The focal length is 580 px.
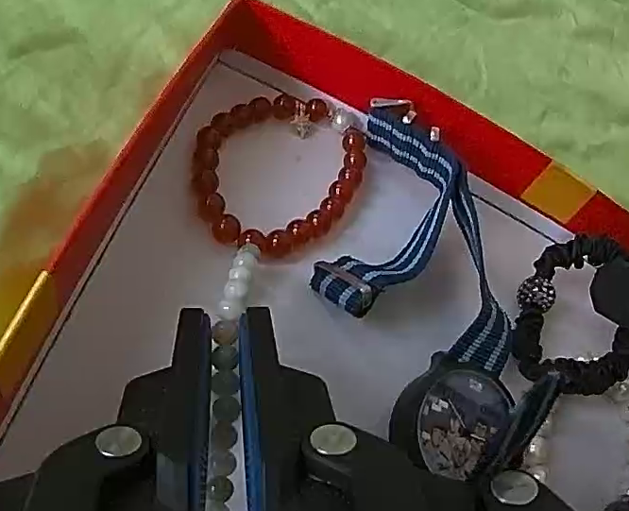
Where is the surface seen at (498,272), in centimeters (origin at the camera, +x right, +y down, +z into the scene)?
(6.5, 0.7, 19.8)

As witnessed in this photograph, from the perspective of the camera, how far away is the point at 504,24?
11.37 inches

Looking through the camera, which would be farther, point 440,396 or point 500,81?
point 500,81

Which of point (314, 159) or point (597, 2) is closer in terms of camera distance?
point (314, 159)

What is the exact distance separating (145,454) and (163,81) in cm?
13.5

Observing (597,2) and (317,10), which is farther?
(597,2)

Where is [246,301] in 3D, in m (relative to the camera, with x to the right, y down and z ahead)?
(-0.017, 0.012, 0.151)

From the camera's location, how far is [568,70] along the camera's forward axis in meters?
0.30

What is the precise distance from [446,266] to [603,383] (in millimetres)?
70

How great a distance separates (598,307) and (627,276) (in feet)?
0.06

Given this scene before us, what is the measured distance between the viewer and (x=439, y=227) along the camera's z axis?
16.9 centimetres

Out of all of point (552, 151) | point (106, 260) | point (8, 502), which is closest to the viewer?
point (8, 502)

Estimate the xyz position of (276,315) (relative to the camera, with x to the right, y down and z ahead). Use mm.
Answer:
(-10, 16, 155)

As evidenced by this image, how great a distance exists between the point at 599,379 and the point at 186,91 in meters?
0.16

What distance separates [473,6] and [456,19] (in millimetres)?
25

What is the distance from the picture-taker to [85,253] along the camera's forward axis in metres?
0.13

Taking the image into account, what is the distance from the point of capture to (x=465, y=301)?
0.18 meters

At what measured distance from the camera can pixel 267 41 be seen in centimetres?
18.2

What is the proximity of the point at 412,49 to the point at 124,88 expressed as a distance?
5.07 inches

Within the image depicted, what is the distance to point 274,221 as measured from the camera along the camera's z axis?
168mm

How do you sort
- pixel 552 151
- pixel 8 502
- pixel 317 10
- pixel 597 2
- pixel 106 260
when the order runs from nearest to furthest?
pixel 8 502 → pixel 106 260 → pixel 317 10 → pixel 552 151 → pixel 597 2

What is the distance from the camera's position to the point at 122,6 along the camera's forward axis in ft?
0.59

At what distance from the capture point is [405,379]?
161mm
